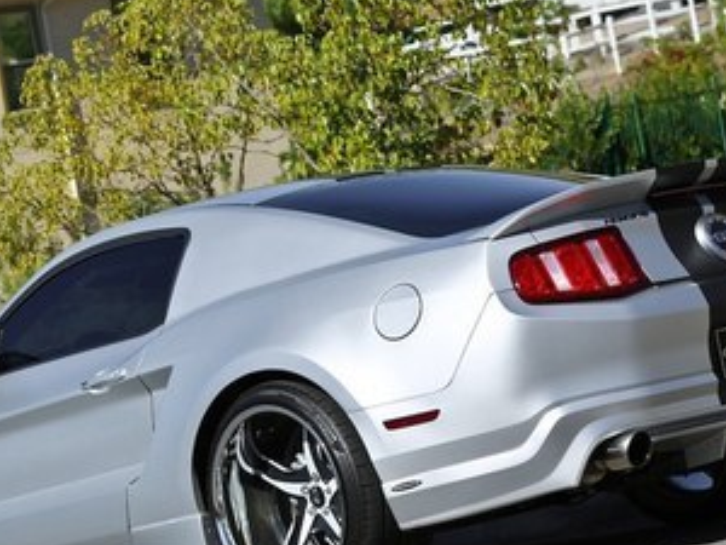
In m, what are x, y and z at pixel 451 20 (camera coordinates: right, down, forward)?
(0.63, -1.80, 18.07)

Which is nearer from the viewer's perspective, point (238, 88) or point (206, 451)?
point (206, 451)

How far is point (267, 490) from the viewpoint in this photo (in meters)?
8.31

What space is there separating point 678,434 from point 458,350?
75cm

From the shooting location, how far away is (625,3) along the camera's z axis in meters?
52.1

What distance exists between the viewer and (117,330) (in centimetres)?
898

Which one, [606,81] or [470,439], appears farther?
[606,81]

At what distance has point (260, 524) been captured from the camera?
832 cm

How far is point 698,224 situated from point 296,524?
1.63m

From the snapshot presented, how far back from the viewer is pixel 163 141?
22.3 m

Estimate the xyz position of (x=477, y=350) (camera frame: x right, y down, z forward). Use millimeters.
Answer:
(351, 237, 7769)

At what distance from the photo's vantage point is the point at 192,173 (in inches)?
878

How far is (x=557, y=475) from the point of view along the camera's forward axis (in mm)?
7731

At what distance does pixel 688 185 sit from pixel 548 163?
52.3 ft

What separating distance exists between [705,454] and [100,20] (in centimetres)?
1778

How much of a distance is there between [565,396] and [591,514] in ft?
7.80

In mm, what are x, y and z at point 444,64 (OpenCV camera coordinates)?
(575, -1477, 17964)

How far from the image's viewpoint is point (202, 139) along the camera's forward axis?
69.4ft

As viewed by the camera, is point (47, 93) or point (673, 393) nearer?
point (673, 393)

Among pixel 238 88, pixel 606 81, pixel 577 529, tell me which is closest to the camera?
pixel 577 529

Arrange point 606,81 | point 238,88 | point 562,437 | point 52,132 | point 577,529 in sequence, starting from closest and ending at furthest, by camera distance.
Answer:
point 562,437
point 577,529
point 238,88
point 52,132
point 606,81

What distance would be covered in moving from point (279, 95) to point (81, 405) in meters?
9.24

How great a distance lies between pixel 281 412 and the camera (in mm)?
8179
